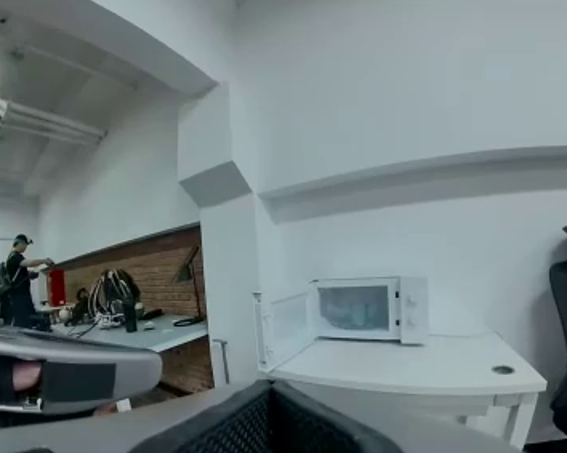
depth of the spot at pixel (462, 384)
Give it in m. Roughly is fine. 0.45 m
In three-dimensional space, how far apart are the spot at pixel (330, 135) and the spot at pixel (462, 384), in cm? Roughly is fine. 110 cm
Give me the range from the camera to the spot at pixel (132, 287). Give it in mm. 1621 mm
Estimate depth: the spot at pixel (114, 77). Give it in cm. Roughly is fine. 204 cm
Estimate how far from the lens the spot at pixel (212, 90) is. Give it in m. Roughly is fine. 1.32 m
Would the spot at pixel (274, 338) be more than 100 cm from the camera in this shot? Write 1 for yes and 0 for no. 0
